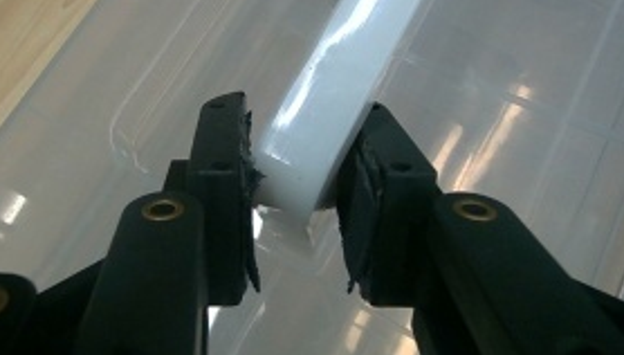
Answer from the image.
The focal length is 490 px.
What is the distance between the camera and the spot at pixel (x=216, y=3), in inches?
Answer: approx. 13.4 in
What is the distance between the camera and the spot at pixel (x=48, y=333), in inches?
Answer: approx. 2.4 in
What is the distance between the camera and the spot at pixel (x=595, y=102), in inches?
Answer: approx. 14.3 in
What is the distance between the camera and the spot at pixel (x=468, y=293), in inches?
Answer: approx. 2.7 in
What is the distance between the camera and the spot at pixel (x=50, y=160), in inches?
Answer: approx. 11.9 in
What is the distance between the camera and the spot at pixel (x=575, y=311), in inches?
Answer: approx. 2.4 in
